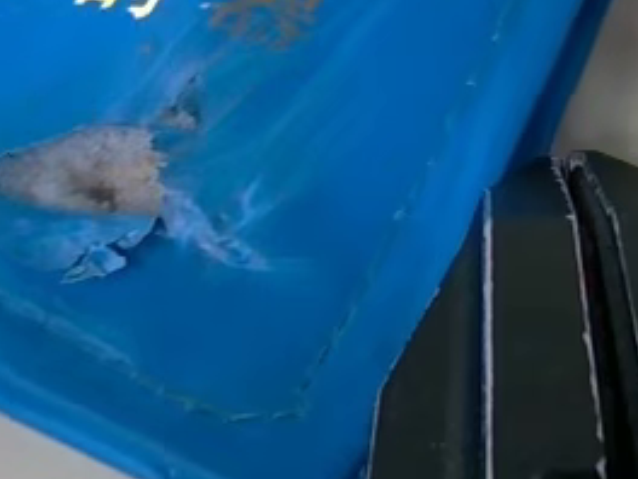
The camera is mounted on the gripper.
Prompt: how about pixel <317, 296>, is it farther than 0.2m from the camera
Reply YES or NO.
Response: NO

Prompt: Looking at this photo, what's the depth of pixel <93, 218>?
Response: about 0.101m

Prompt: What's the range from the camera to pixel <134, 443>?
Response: about 0.094m

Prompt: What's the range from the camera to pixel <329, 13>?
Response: about 0.106m

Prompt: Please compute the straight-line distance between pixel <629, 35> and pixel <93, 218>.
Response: about 0.065m

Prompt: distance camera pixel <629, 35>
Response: about 0.112m

